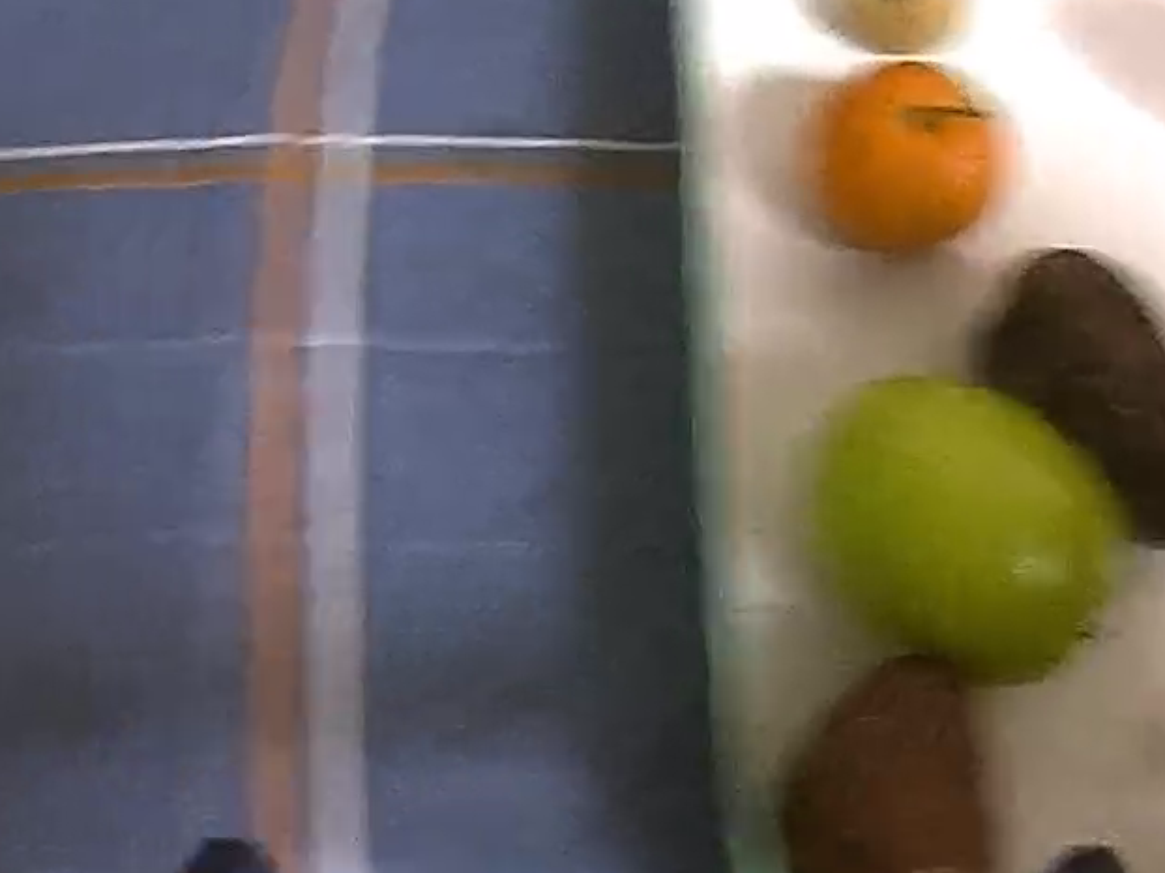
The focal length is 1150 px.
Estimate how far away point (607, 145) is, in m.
0.204
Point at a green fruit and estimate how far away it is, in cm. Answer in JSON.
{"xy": [965, 525], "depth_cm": 15.1}
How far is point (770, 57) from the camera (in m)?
0.212
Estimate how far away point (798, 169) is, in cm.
20.4
